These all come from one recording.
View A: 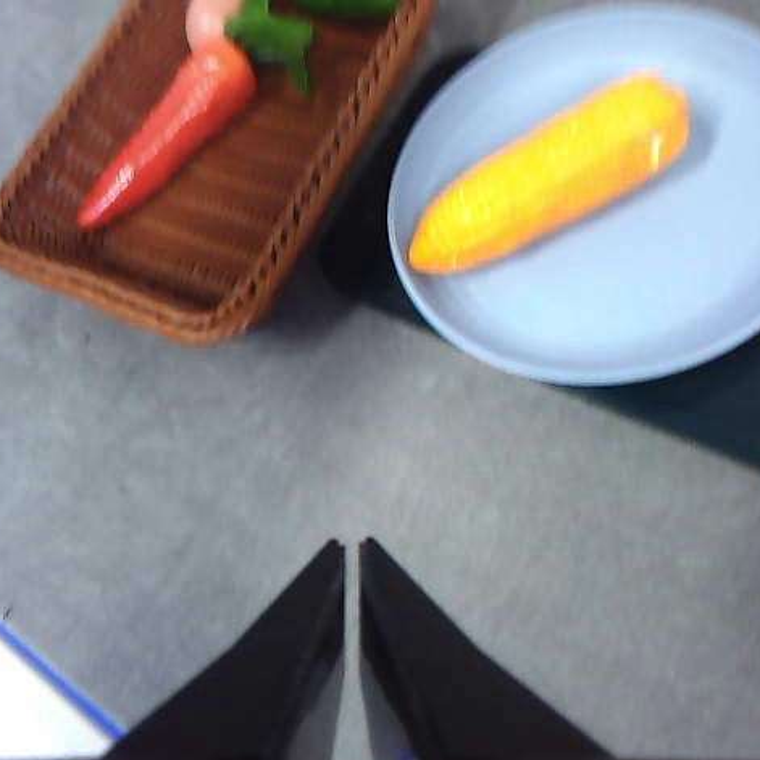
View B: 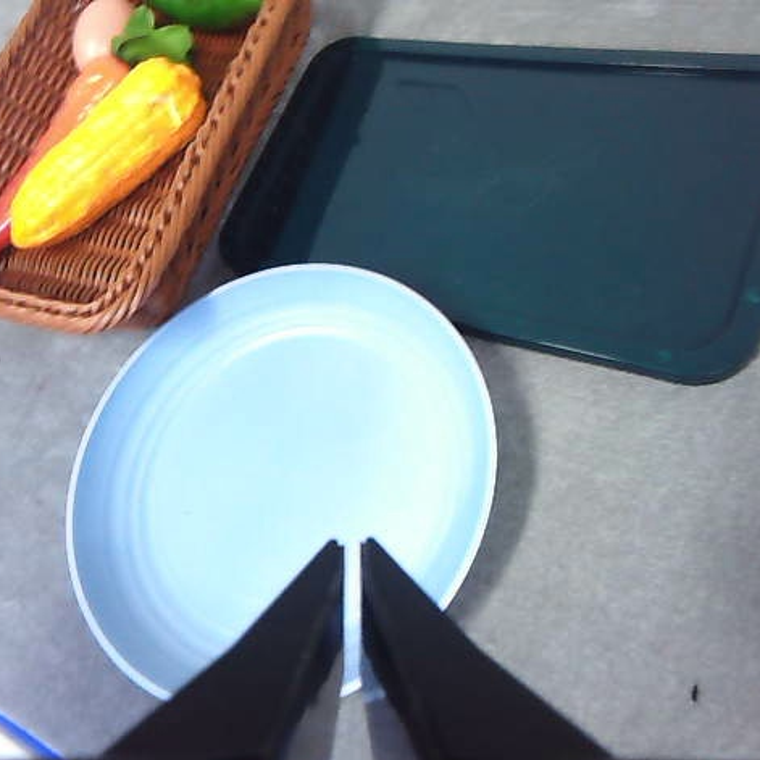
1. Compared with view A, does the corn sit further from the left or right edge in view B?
right
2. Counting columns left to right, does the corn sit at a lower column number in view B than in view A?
yes
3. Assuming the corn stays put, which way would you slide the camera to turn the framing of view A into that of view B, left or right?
right
